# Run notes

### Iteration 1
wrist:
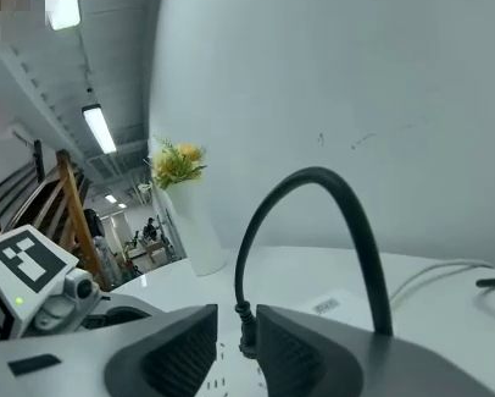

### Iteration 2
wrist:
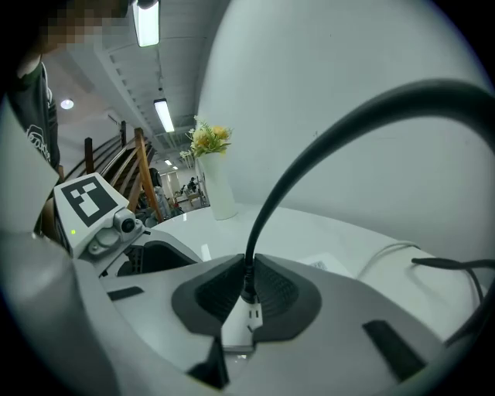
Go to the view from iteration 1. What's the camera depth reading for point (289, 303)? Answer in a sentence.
The depth of point (289, 303) is 227 millimeters.
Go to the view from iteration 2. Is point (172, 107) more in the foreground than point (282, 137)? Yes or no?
no
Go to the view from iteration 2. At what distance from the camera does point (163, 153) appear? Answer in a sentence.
Point (163, 153) sits 3100 millimeters from the camera.
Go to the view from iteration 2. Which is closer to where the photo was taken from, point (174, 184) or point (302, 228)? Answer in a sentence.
Comparing how far point (174, 184) and point (302, 228) are from the camera, the nearer is point (302, 228).
